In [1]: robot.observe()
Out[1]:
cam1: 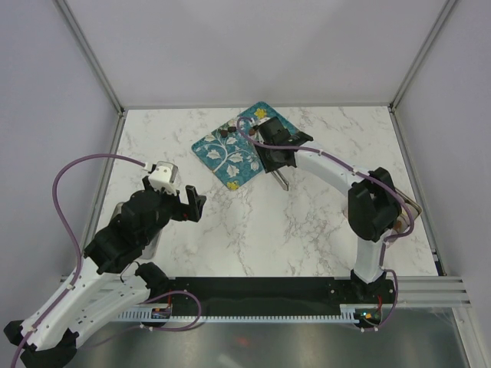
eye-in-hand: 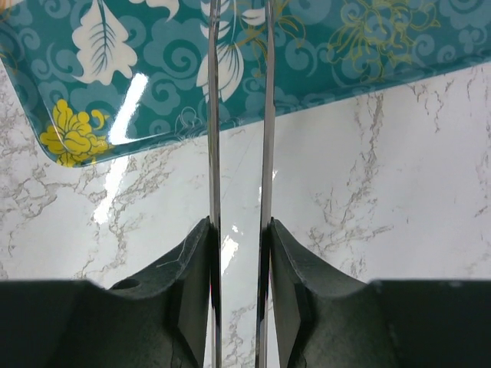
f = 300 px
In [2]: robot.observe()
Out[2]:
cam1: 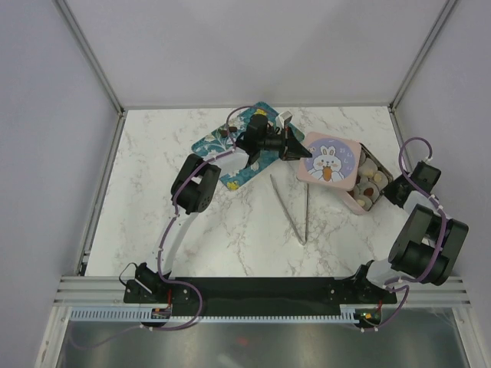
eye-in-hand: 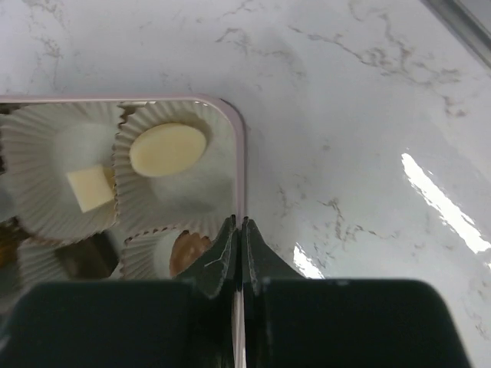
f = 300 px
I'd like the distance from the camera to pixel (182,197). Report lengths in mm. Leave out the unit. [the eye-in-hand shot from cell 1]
244

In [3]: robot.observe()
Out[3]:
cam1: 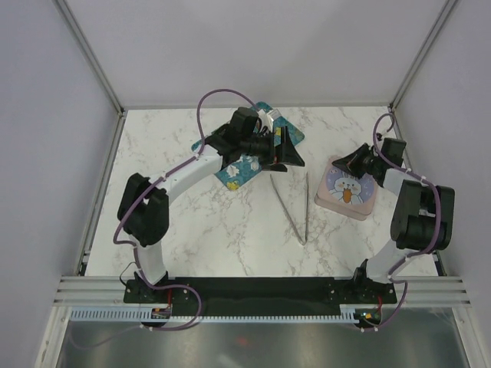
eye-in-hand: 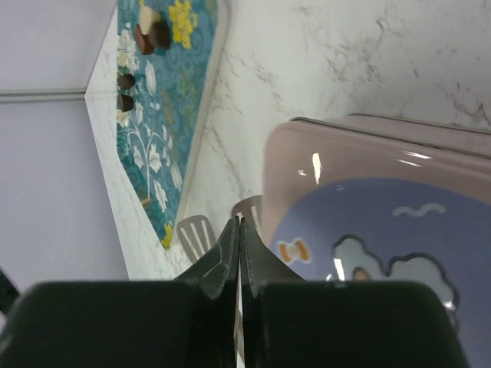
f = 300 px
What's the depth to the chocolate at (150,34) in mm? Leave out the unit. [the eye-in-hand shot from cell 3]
352

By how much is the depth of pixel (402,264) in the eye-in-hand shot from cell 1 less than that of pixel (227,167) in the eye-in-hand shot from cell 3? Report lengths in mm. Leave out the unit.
49

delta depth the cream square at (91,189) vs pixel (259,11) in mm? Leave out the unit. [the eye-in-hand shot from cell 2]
44

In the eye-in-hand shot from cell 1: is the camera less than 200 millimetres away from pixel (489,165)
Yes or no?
no

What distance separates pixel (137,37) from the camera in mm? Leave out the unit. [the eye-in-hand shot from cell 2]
189

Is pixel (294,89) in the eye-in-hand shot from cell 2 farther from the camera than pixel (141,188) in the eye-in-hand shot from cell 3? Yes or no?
no

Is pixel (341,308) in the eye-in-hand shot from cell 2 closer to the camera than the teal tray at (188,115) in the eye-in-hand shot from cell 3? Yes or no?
yes

